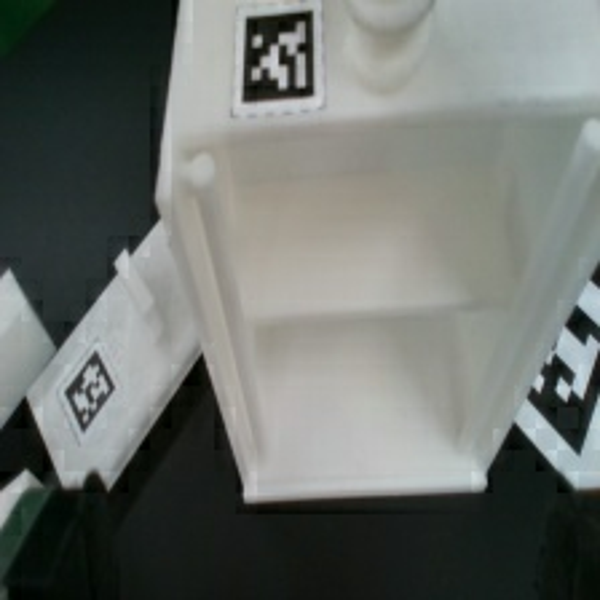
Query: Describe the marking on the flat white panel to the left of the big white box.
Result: It has a square black-and-white marker with a blocky, pixel-like pattern.
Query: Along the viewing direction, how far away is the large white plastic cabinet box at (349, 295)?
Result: about 16.3 cm
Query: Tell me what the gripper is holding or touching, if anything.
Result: Nothing that can be seen
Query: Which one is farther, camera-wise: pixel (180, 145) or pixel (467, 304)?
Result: pixel (467, 304)
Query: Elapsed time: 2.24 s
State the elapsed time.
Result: 2.24 s
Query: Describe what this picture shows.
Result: A white, open-fronted box with a round knob on it sits on a dark surface, with other white pieces and black-and-white square markers around it.
